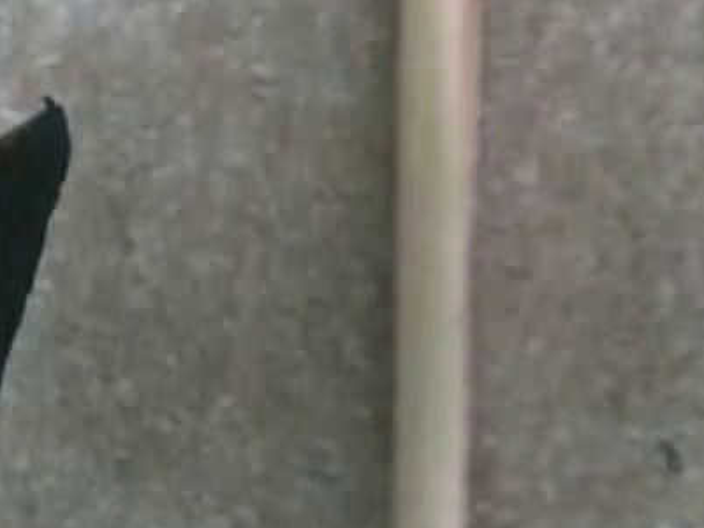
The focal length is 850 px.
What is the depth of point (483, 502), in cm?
16.5
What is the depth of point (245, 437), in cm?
17.2
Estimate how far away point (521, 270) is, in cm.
17.4
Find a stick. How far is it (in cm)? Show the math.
Pixel: (433, 122)
Edges: (396, 117), (478, 118)
Apparent span = sqrt((478 - 396)^2 + (118 - 117)^2) = 82 px
True span ≈ 1.7 cm
Distance from the camera = focal length * true span / apparent span = 850 * 1.7 / 82 = 17.6 cm
